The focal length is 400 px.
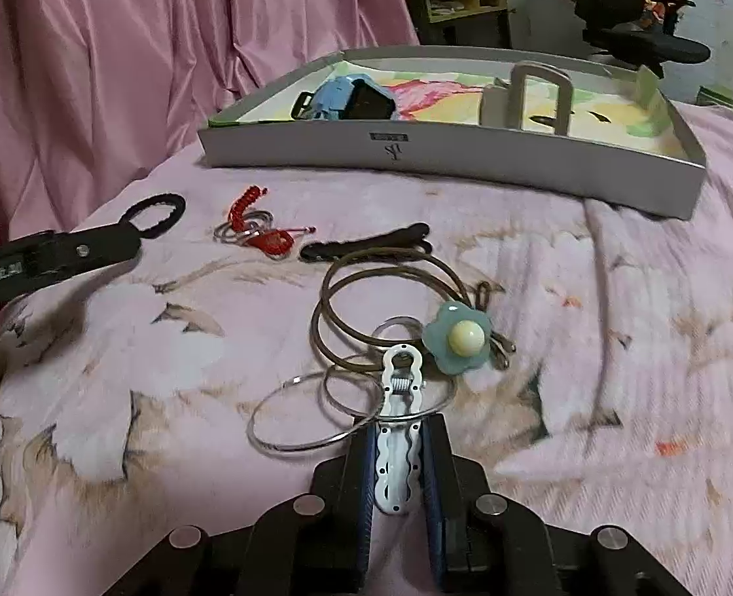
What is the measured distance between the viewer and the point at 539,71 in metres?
0.178

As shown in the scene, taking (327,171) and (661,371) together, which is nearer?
(661,371)

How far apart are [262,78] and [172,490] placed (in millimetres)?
875

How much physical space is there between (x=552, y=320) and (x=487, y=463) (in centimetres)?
6.0

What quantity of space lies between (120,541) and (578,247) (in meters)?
0.203

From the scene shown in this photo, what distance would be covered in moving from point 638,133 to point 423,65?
252 mm

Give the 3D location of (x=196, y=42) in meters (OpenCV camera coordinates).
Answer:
(-0.389, -0.579, 0.714)

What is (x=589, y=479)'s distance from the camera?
92 mm

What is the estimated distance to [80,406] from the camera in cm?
11.4

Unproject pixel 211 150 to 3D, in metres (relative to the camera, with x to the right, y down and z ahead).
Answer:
(-0.123, -0.117, 0.286)

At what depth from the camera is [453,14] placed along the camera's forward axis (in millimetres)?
1001

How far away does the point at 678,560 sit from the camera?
5.8 centimetres

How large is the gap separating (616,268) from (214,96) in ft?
2.952

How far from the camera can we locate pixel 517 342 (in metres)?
0.130

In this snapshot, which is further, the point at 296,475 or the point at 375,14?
the point at 375,14

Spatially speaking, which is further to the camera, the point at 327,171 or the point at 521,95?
the point at 327,171

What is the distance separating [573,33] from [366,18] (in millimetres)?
1313

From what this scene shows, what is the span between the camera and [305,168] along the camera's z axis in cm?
25.9

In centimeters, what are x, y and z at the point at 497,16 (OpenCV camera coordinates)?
(61.5, -141.2, 156.1)

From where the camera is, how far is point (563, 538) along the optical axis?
0.196 feet

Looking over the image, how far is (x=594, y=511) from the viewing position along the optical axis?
8.0 centimetres

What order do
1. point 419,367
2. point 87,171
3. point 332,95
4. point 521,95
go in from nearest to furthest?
point 419,367, point 521,95, point 332,95, point 87,171

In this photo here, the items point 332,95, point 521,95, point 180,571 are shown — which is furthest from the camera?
point 332,95
